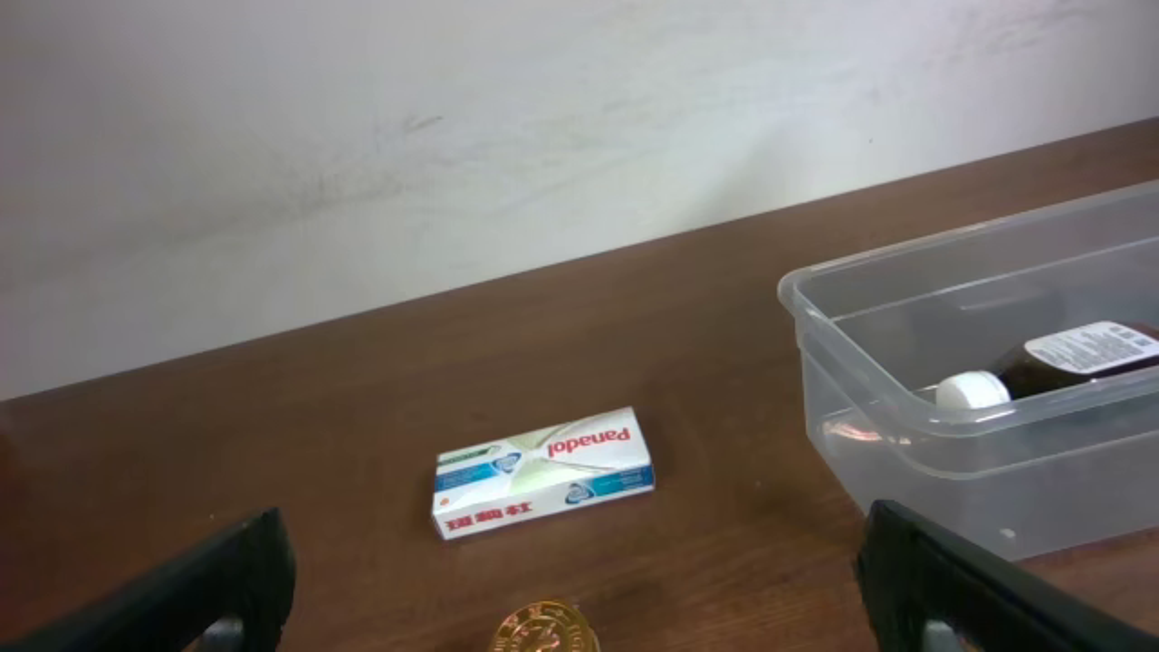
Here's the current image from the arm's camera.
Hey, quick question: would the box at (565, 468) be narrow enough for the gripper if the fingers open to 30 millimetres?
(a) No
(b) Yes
(a)
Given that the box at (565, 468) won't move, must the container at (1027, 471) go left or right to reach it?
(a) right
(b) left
(b)
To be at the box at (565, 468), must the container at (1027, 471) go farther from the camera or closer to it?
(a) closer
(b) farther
(b)
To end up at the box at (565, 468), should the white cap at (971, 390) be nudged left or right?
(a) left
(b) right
(a)
